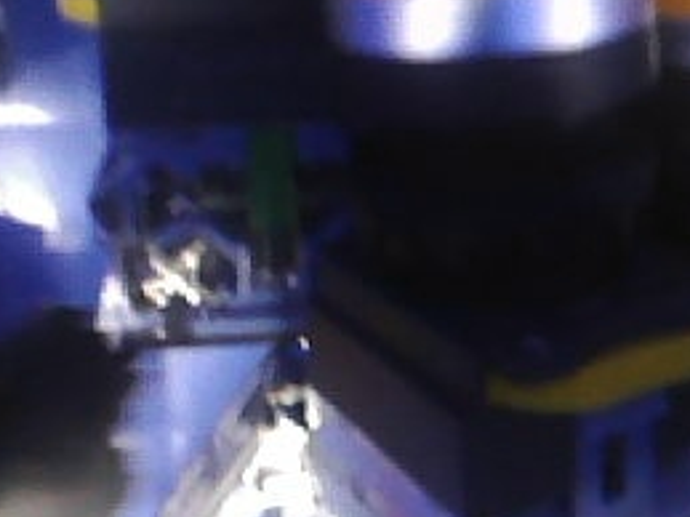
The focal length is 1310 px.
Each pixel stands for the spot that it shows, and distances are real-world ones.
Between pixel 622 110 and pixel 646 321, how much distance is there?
0.67 inches

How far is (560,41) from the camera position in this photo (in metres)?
0.100

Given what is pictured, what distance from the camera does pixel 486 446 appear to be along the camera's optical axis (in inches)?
3.99

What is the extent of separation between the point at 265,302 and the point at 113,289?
1.5 cm

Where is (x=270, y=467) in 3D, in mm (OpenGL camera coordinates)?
(-8, -21, -142)

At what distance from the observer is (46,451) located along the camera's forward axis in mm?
105

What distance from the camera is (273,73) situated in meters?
0.125

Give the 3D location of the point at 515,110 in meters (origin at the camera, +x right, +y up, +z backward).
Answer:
(0.013, 0.011, -0.101)

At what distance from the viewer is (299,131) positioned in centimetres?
12.9

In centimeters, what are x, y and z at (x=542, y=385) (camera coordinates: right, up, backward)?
(1.5, -1.0, -10.0)

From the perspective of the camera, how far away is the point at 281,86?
126mm

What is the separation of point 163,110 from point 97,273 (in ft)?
0.109

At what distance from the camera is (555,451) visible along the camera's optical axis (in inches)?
4.07

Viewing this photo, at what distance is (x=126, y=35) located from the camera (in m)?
0.124

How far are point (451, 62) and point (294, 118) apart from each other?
30mm

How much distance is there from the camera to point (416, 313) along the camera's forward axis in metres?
0.106
